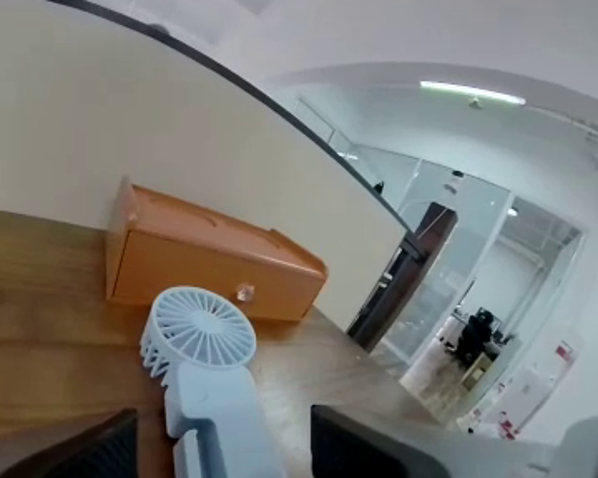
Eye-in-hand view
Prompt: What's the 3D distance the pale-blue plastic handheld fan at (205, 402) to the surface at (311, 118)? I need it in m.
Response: 3.935 m

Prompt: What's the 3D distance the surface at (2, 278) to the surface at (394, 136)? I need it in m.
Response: 4.040 m

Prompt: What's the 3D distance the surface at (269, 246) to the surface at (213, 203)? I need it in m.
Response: 0.126 m

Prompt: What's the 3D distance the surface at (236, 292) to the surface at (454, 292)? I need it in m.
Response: 3.272 m

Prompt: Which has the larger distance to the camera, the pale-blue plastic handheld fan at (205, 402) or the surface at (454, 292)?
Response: The surface at (454, 292)

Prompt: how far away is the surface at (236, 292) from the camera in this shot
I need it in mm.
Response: 230 mm

